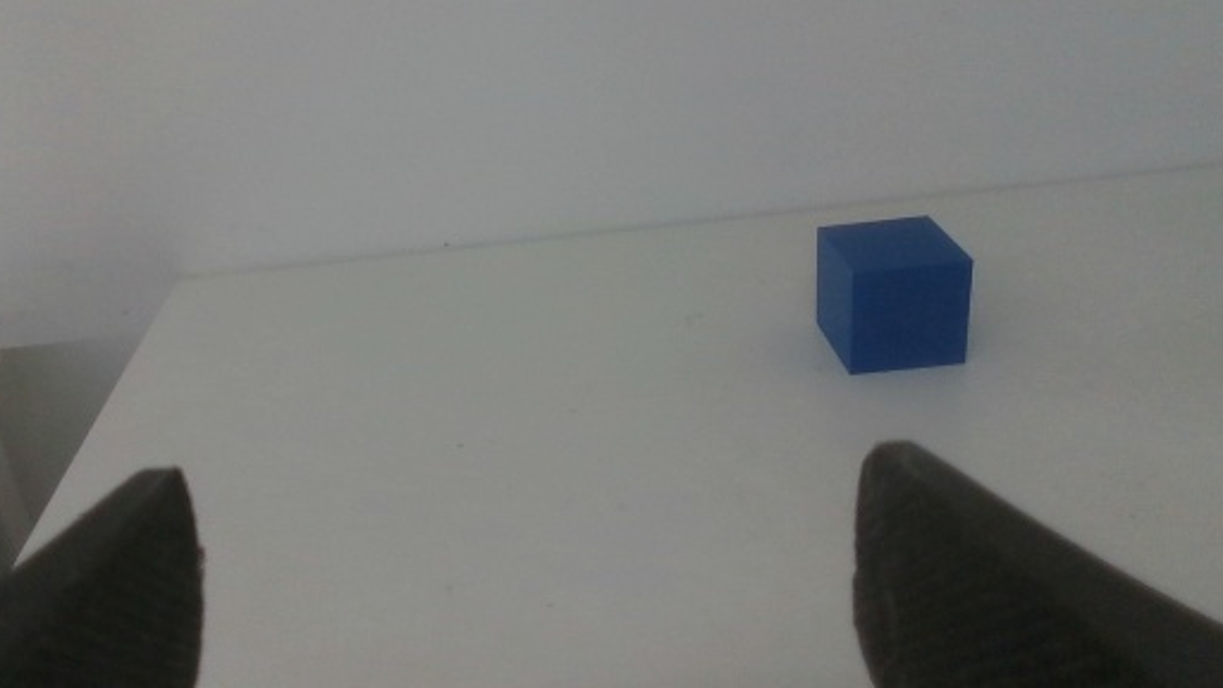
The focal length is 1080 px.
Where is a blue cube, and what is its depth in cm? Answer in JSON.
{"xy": [892, 266], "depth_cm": 45.9}
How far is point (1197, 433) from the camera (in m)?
0.416
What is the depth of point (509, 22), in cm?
59.6
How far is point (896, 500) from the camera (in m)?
0.108
